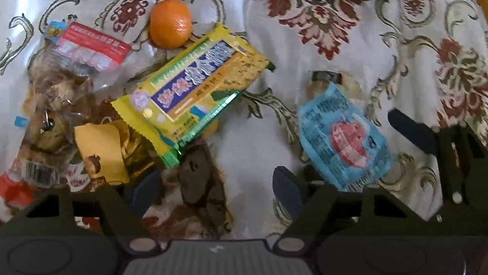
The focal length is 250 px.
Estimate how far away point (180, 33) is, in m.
0.173
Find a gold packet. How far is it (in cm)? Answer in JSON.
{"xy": [102, 155], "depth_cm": 14.3}
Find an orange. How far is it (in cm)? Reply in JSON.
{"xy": [169, 23], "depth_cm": 16.8}
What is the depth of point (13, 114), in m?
0.148
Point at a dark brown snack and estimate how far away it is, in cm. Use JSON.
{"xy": [198, 176], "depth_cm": 15.1}
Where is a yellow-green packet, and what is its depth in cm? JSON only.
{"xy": [198, 84], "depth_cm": 16.5}
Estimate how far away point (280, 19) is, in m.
0.216
